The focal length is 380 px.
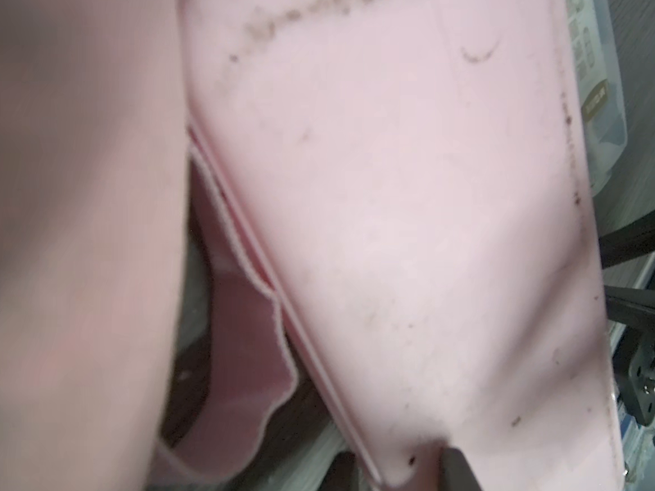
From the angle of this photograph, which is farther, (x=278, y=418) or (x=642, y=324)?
(x=642, y=324)

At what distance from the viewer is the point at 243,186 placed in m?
0.065

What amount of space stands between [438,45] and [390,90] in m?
0.015

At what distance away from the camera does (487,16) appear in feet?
0.259

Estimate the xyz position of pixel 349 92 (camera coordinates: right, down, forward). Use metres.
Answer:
(0.005, -0.026, 0.070)

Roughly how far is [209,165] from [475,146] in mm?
56

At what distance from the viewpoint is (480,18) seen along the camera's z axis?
7.8cm

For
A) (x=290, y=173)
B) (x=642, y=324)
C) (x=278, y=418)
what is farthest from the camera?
(x=642, y=324)

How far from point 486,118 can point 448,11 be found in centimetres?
2.2

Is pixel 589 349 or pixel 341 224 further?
pixel 589 349

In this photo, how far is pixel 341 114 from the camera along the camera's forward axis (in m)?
0.070

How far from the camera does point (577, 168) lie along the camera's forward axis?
96 mm

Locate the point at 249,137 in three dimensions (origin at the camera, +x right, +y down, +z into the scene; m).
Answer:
(-0.012, -0.016, 0.064)

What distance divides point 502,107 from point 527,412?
0.262ft

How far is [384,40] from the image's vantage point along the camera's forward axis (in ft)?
0.232

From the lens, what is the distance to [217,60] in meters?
0.061

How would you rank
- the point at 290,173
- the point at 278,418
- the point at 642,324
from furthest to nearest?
1. the point at 642,324
2. the point at 278,418
3. the point at 290,173

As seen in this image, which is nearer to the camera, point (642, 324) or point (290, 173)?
point (290, 173)

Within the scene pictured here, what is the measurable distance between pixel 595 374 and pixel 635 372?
0.124 meters

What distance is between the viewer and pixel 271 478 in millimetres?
102

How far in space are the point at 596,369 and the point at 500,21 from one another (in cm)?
10.6

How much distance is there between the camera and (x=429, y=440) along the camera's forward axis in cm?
8.6

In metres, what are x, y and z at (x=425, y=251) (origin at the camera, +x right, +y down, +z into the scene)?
(0.022, 0.001, 0.081)
